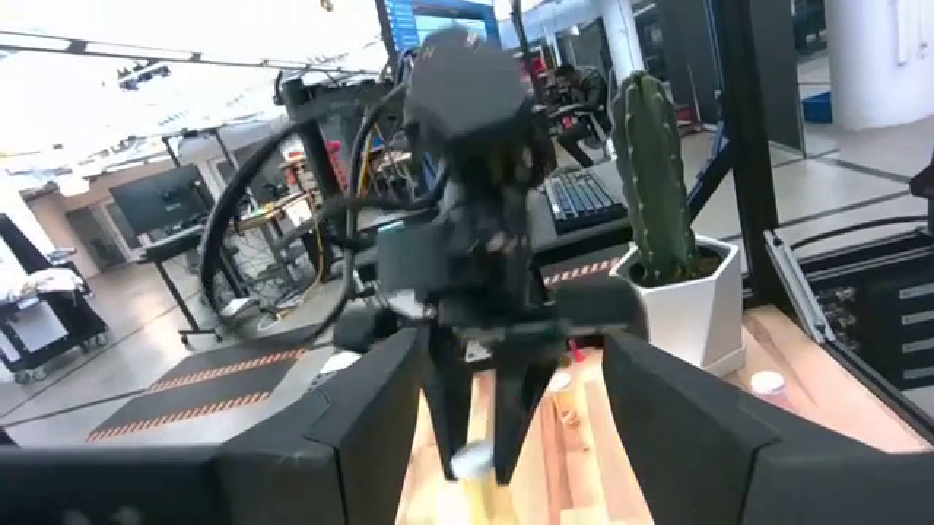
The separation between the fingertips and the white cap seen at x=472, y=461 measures 16 cm.
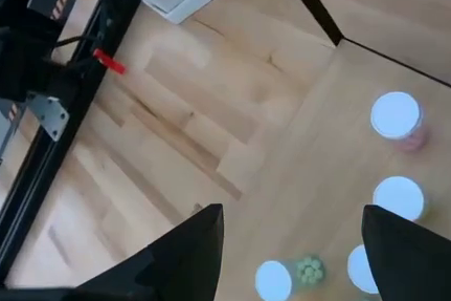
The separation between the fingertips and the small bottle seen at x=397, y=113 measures 11 cm.
